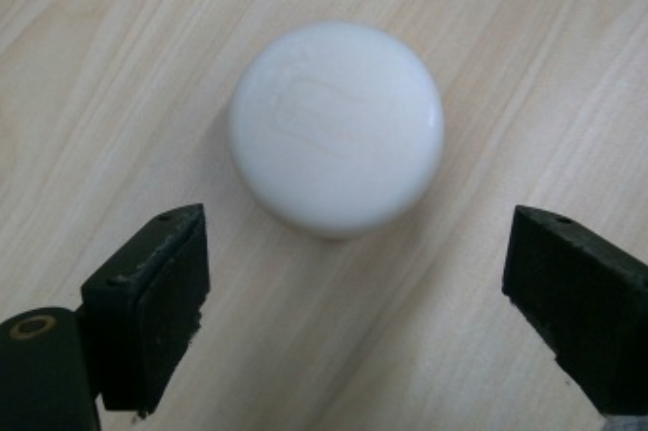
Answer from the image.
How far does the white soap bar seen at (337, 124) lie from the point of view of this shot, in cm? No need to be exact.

12 cm

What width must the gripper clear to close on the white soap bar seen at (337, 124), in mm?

60 mm

